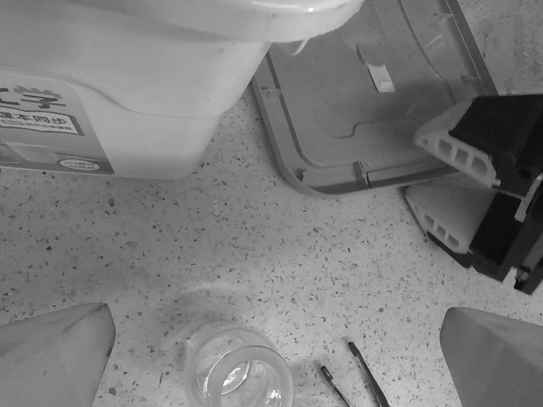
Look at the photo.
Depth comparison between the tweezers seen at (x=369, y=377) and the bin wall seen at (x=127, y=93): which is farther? tweezers
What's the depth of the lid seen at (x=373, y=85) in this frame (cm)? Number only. 28.5
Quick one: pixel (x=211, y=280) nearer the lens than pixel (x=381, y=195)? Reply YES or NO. YES.
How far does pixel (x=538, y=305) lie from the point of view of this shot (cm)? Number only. 28.3
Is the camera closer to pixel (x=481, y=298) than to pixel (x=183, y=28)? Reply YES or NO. NO.
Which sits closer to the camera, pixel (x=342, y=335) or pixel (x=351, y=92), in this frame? pixel (x=342, y=335)
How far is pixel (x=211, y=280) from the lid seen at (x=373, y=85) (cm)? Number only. 21.2
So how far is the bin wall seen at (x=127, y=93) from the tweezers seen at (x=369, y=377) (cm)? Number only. 21.7
